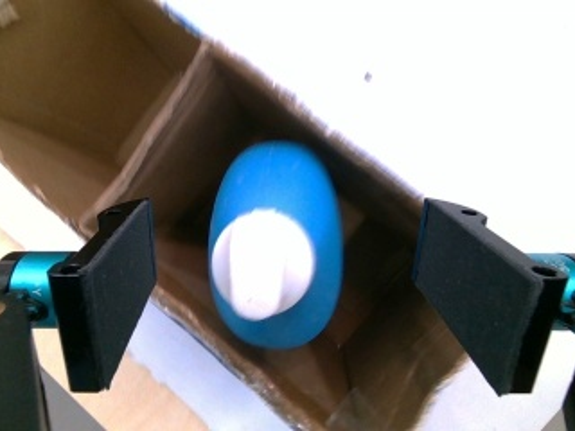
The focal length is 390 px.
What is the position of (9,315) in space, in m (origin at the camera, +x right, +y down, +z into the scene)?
(-0.044, 0.016, 0.058)

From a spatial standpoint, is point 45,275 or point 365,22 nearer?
point 45,275

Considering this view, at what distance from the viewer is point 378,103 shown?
313 millimetres

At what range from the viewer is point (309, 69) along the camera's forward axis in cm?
31.9

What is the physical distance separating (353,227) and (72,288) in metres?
0.259

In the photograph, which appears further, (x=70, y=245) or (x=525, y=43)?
(x=70, y=245)

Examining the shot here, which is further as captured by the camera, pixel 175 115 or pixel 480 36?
pixel 480 36

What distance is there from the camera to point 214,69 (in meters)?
0.168

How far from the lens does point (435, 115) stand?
30.9 cm

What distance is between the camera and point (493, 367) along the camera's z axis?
79mm

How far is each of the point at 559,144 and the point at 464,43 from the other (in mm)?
102

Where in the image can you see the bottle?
(275, 243)

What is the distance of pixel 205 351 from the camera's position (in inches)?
12.77

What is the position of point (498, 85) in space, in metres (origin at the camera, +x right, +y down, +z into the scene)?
(0.157, -0.098, 0.307)

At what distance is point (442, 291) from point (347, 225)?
21.2 centimetres

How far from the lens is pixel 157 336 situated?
0.328 m

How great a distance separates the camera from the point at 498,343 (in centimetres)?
7.8
